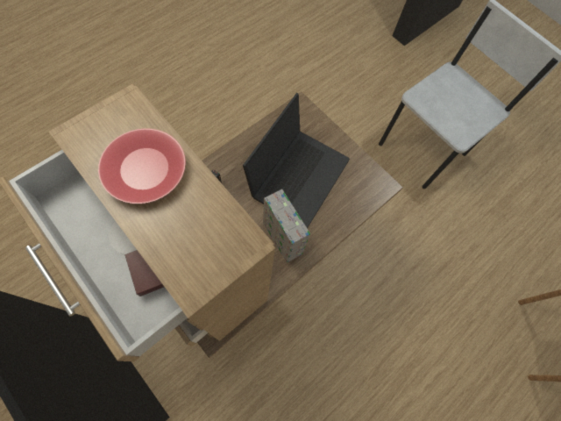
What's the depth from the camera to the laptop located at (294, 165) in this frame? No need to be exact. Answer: 1.4m
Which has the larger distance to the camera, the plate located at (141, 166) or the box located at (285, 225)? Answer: the box
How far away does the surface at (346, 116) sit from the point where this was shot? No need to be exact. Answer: 2.5m
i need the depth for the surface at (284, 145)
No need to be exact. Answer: 1.4m
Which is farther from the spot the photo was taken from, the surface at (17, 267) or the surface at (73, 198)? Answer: the surface at (17, 267)
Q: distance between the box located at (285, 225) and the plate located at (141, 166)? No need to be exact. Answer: 0.5m
